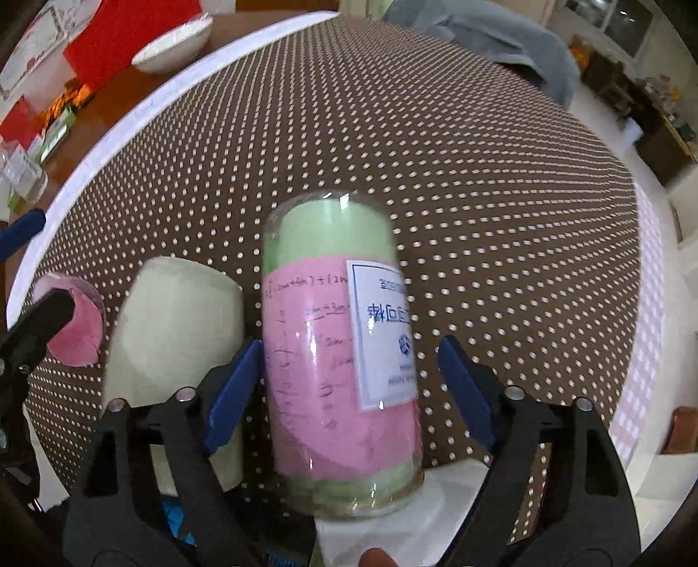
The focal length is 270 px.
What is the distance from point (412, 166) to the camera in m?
0.198

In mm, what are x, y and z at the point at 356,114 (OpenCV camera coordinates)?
(6, -144, 220)

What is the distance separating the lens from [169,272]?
0.313 feet

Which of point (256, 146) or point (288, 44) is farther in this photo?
point (288, 44)

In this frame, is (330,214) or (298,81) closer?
(330,214)

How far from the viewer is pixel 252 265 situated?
0.167 m

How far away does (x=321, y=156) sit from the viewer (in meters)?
0.200

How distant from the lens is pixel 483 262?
17.0 cm

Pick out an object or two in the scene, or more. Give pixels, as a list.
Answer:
- white mat [436, 506]

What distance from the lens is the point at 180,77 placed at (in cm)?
27.1

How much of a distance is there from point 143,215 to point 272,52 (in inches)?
11.62

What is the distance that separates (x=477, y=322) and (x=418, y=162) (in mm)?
130

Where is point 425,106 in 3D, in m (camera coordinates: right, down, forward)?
(0.076, -0.167, 0.230)

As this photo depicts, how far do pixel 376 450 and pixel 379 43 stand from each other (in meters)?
0.455

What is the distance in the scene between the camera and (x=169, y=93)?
256 mm

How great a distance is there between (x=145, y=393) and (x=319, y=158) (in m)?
0.193

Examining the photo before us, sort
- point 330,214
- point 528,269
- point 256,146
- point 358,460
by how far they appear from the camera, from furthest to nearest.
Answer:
point 256,146
point 528,269
point 330,214
point 358,460

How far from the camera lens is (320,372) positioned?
0.083m
